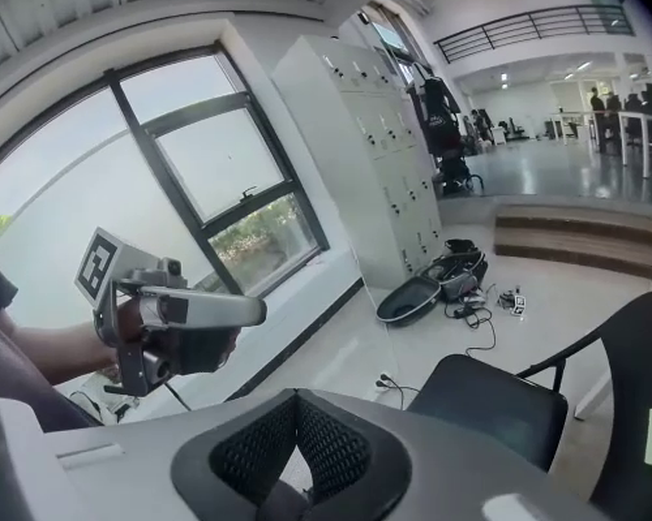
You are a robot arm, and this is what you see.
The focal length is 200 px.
Input: Between the spot at <404, 189> and the spot at <440, 142>, how far is it? Give it in centimeters.
Output: approximately 118 cm
Input: Between the spot at <440, 141> and the spot at <155, 181>, how far is it? Give it in centimeters.
Output: approximately 259 cm
Input: Between the spot at <416, 380> and the spot at <320, 285>, how far is it? Give it in centimeters.
Output: approximately 90 cm
